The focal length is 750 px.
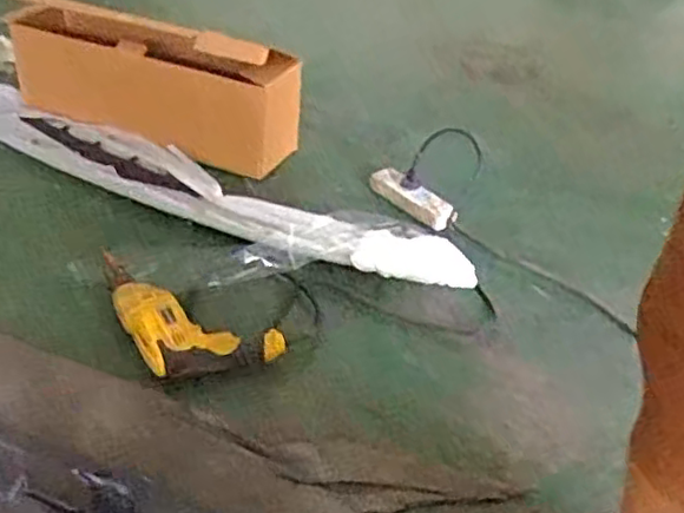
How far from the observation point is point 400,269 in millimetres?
1155

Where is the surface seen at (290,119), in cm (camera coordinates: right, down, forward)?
(-9.3, -24.8, 136.3)

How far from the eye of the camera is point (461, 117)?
170.0 cm

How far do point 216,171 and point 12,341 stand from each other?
0.51 metres

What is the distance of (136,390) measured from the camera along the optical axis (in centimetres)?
92.2

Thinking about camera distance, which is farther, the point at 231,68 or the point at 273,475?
the point at 231,68

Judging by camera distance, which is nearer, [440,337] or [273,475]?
[273,475]

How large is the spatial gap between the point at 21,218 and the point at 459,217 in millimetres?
714

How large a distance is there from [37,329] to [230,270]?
0.28 m

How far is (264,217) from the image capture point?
48.03 inches

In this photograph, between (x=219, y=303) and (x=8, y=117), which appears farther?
(x=8, y=117)

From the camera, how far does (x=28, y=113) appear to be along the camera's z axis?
1.45 metres

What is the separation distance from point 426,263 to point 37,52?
0.88 meters

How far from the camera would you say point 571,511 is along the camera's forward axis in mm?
841

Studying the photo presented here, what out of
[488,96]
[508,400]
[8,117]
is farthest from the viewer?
[488,96]

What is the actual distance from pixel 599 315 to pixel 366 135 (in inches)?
24.09

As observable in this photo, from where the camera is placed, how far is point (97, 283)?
3.586 feet

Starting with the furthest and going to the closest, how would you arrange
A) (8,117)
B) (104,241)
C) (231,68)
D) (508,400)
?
(8,117) > (231,68) > (104,241) > (508,400)

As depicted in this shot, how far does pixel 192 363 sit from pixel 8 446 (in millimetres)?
256

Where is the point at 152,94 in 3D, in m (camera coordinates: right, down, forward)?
(-0.341, -0.292, 1.346)

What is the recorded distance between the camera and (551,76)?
185.9 centimetres

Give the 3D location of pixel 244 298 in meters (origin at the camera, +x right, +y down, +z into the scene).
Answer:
(-0.141, 0.061, 1.088)

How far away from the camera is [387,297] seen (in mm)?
1122
